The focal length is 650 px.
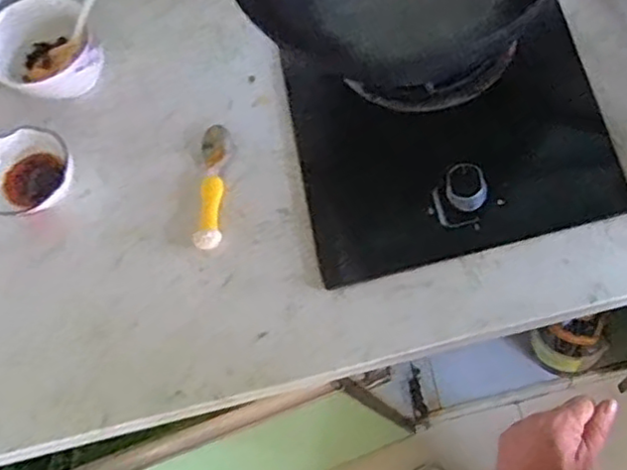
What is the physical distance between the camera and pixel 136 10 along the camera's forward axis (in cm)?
86.1

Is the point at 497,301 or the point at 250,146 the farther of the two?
the point at 250,146

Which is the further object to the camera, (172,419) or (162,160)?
(162,160)

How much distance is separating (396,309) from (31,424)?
35.8 centimetres

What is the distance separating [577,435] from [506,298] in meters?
0.208

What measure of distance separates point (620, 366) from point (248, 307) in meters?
0.839

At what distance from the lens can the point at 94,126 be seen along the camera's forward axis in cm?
80.6

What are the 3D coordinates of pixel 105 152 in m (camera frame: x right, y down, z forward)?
(-0.210, -0.087, 0.786)

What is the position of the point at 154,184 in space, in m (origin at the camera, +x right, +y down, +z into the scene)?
(-0.156, -0.051, 0.754)

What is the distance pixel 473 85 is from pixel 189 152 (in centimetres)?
31.4

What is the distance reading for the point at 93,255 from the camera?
750 millimetres

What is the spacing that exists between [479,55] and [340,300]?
0.295 metres

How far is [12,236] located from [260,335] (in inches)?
11.61

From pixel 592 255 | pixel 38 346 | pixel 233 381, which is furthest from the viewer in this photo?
pixel 38 346

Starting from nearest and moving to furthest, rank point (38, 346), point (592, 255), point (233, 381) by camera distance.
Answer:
point (592, 255) → point (233, 381) → point (38, 346)

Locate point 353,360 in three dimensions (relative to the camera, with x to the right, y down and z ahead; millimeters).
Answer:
(42, 122, 635)

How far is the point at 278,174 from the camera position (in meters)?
0.717

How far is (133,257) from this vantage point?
2.411 feet

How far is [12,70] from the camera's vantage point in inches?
31.62

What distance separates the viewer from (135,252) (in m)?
0.736

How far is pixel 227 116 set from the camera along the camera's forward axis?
753 mm

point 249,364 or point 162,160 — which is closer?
point 249,364

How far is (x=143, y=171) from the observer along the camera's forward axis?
2.505 ft
